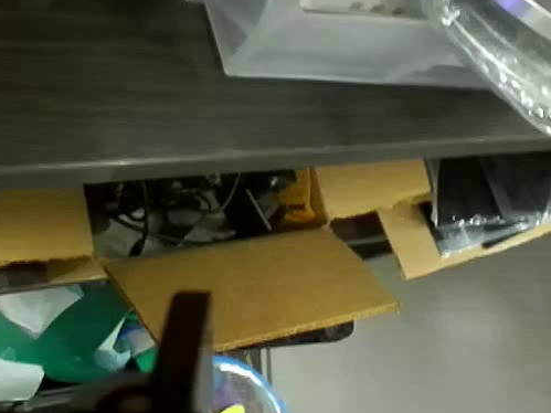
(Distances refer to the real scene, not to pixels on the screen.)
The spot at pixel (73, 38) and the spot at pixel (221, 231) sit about 0.39 metres from each other.
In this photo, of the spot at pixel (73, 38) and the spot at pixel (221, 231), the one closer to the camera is the spot at pixel (73, 38).
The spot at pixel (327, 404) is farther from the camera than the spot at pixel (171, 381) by 1.85 metres.
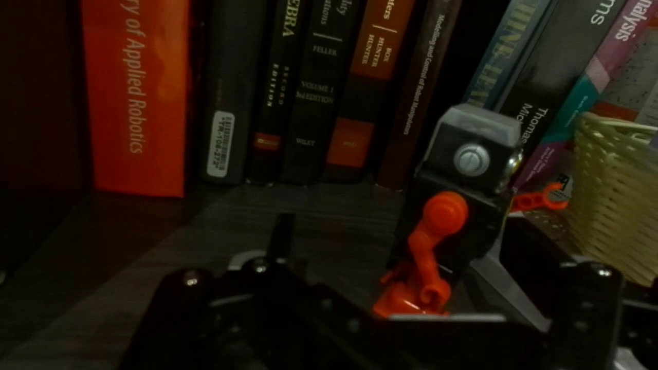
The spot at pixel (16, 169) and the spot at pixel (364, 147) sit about 0.20 metres from each other.
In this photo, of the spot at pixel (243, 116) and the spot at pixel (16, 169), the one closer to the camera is the spot at pixel (16, 169).
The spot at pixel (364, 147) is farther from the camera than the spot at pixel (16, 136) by 0.13 metres.
